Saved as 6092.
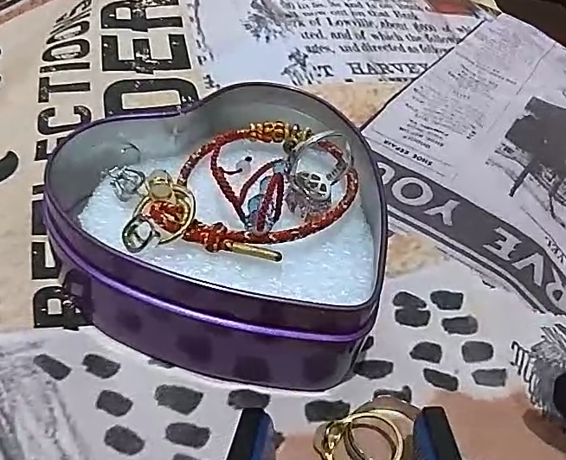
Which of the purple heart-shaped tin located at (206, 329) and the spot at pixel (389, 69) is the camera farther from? the spot at pixel (389, 69)
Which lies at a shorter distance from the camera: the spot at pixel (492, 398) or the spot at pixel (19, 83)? the spot at pixel (492, 398)
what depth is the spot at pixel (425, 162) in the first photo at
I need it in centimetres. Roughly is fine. 22 cm
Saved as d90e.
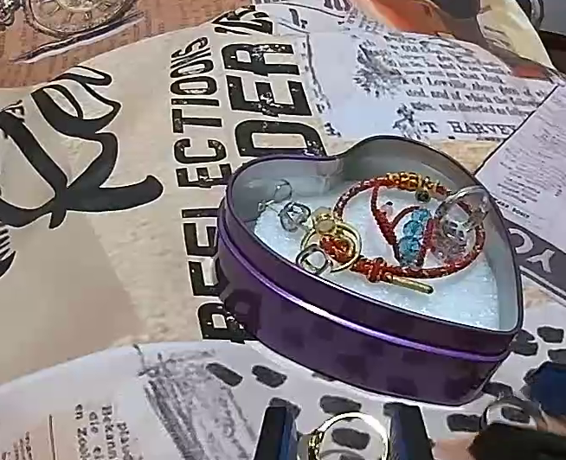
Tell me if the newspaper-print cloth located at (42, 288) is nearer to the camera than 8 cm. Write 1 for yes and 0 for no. 0
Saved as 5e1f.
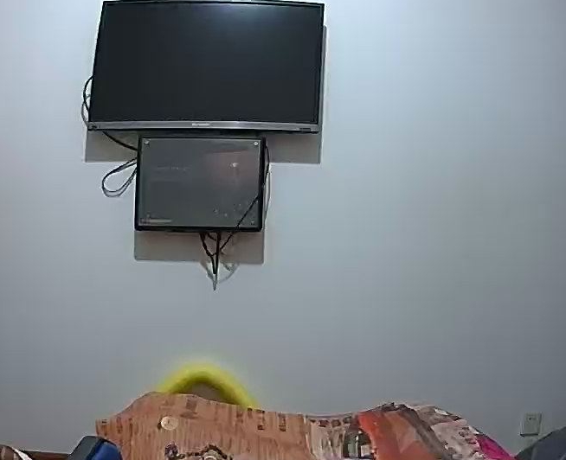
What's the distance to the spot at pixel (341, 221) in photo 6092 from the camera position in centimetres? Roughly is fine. 15 cm
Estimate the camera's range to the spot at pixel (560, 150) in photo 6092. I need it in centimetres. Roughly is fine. 23 cm
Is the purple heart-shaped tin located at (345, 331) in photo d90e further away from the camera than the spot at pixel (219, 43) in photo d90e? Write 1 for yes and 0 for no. 0
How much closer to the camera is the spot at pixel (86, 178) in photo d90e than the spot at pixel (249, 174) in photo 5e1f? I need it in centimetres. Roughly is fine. 143 cm
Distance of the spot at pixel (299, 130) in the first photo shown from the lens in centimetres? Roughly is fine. 18 cm
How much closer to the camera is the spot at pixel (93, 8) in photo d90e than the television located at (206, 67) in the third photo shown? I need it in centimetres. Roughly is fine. 118 cm
